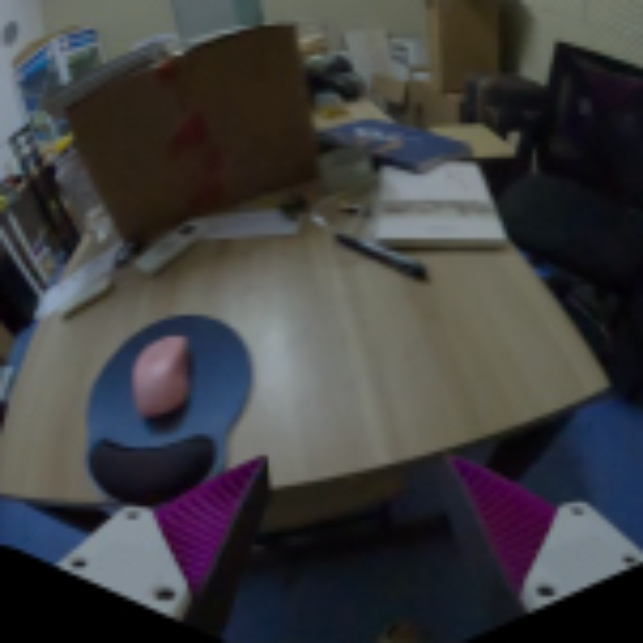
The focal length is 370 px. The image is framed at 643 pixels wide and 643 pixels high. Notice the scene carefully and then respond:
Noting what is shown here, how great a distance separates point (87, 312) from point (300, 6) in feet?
11.81

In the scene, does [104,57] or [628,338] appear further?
[104,57]

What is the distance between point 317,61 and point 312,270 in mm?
1081

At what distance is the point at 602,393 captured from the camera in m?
0.29

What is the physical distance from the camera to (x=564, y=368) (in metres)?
0.32

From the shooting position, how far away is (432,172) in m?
0.59

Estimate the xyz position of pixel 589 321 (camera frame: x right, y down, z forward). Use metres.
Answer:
(0.955, 0.002, 1.081)

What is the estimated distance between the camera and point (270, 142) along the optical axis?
1.966 ft

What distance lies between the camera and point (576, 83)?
2.786ft

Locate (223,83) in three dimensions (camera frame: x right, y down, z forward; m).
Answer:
(-0.166, -0.384, 0.499)

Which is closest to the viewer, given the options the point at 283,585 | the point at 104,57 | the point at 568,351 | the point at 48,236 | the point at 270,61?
the point at 568,351

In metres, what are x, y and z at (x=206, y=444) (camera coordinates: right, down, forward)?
(-0.110, 0.116, 0.327)

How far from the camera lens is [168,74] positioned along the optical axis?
459mm

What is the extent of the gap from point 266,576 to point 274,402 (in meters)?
0.79

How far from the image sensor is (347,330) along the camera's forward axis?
408 mm

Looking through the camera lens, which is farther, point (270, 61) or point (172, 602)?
point (270, 61)

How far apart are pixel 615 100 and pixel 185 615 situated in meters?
1.47

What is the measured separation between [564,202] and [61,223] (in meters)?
3.07

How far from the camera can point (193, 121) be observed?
529mm

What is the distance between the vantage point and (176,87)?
0.48m

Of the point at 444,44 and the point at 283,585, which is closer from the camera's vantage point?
the point at 283,585

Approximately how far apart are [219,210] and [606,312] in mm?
1411

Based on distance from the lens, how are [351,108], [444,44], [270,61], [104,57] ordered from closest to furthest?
[270,61] → [351,108] → [444,44] → [104,57]
